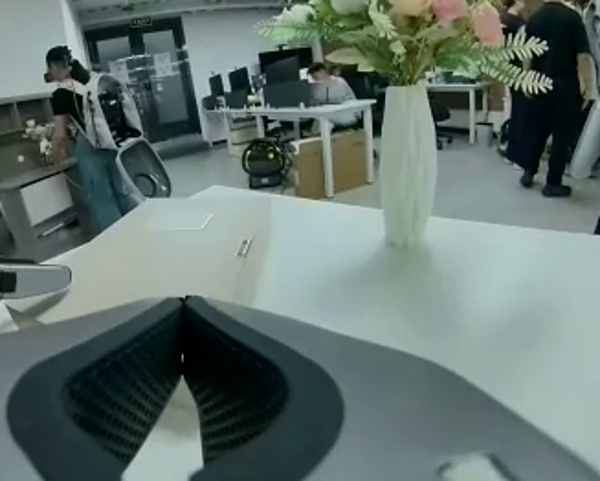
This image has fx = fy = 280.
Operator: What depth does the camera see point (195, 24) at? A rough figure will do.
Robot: Maybe 3.3 m.
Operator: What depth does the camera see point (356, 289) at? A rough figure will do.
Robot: Maybe 0.4 m.
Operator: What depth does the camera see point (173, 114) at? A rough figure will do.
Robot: Maybe 3.9 m.
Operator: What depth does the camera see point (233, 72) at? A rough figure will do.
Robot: Maybe 3.1 m.
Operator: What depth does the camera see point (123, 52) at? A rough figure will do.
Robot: Maybe 3.0 m.
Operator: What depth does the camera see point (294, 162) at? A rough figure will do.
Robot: Maybe 2.2 m.
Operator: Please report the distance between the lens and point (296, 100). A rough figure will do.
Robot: Roughly 2.3 m.
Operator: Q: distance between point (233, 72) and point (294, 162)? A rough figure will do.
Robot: Estimated: 1.9 m.
